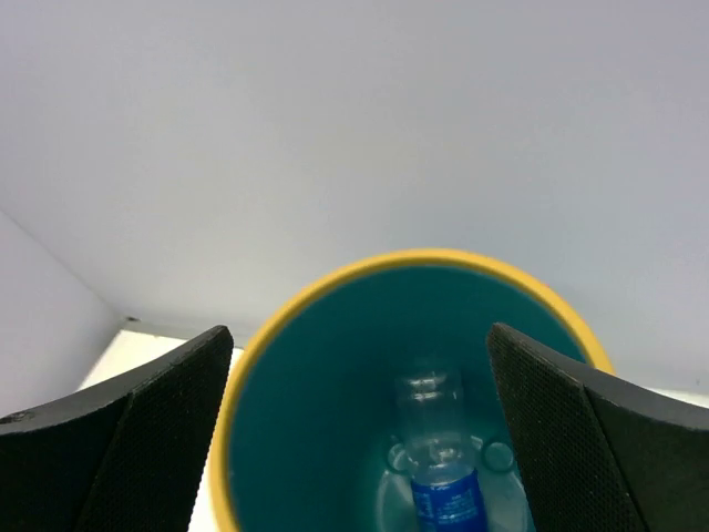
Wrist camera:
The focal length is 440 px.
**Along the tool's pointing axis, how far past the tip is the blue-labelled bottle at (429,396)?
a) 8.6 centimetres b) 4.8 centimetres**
a

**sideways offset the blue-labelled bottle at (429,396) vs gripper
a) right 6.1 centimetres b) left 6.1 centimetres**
a

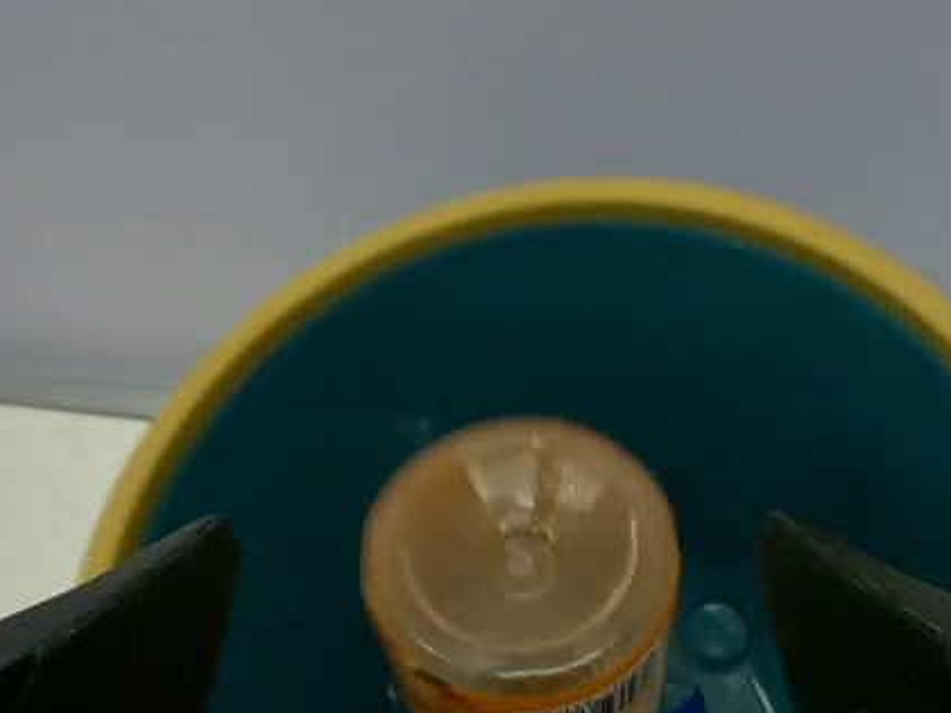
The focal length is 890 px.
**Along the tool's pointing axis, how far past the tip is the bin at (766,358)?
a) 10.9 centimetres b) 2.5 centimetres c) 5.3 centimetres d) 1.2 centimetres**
a

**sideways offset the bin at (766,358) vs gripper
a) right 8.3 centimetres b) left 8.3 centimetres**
a

